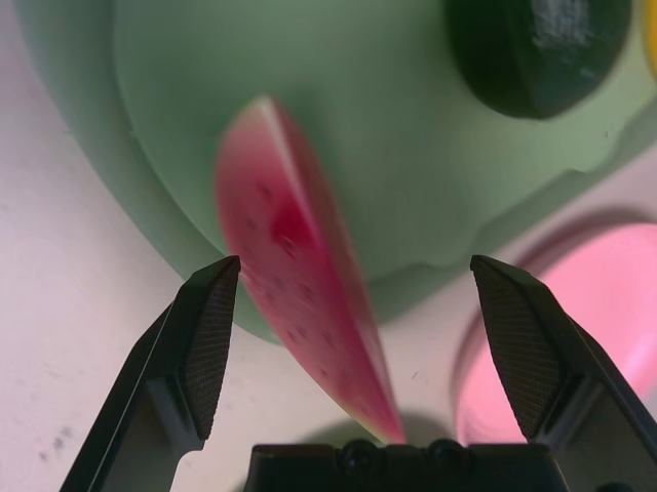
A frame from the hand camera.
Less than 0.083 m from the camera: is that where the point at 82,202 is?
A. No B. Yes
A
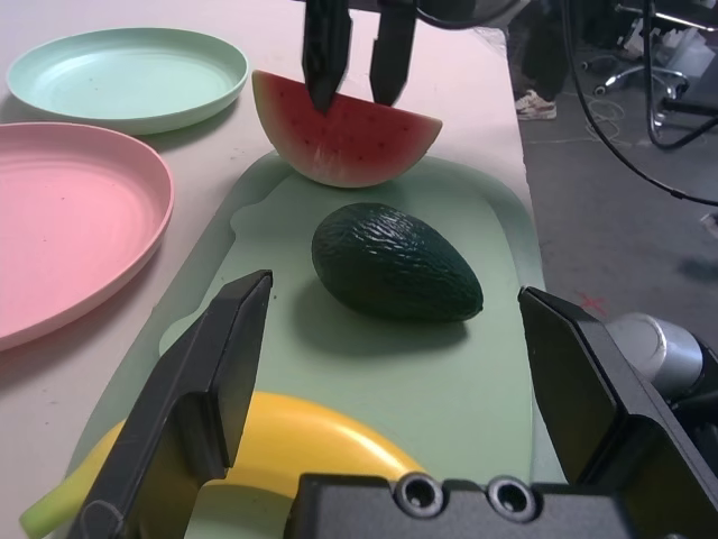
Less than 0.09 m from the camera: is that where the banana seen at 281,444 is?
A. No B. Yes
A
